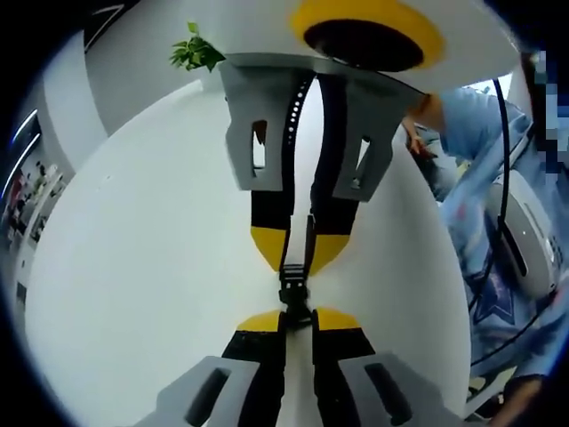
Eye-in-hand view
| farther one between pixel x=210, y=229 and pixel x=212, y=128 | Pixel x=212, y=128. |
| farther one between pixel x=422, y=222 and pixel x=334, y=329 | Pixel x=422, y=222. |
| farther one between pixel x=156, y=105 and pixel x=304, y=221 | Pixel x=156, y=105. |
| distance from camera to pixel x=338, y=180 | 8 cm. |
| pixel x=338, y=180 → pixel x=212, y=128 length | 34 cm. |
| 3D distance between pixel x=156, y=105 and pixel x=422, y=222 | 119 cm. |
